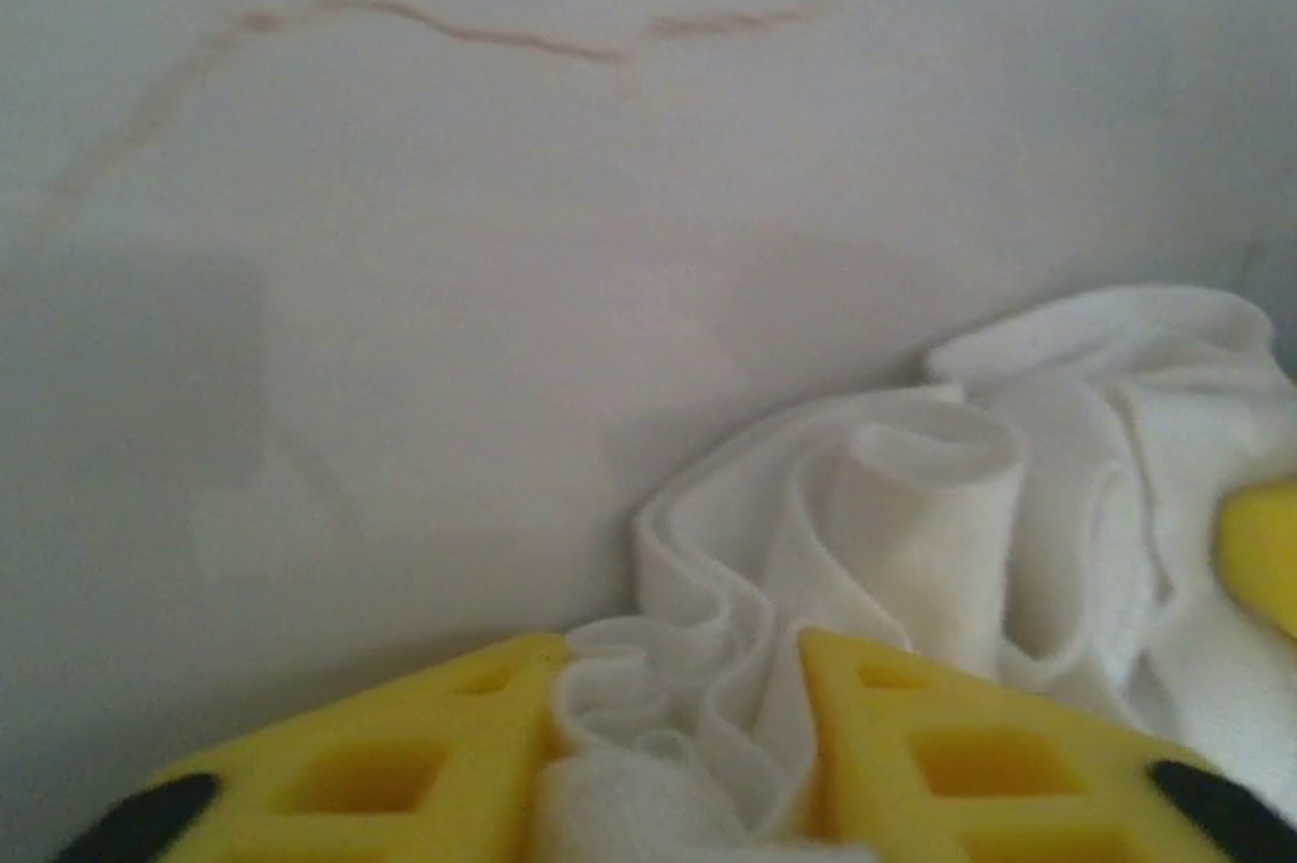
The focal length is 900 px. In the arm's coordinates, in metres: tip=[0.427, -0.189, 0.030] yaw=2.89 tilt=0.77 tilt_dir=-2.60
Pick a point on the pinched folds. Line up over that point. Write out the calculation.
Pinched folds: at (703, 702)
Where the gripper would land: (683, 678)
Offset right in the image ≈ -0.004 m
Offset up in the image ≈ 0.001 m
Image right, in the arm's axes = (cos(yaw), sin(yaw)) = (cos(2.89), sin(2.89)) = (-0.969, 0.249)
Image up, in the arm's axes = (-sin(yaw), cos(yaw)) = (-0.249, -0.969)
Move = offset right × image right + offset up × image up = -0.004 × (-0.969, 0.249) + 0.001 × (-0.249, -0.969) = (0.004, -0.002) m
Goal = tip + move = (0.427, -0.189) + (0.004, -0.002) = (0.431, -0.191) m
Length of the move = √(0.004² + (-0.002)²) = 0.004 m
Lined up to begin with (within 0.02 m)? 0.004 < 0.02, so yes
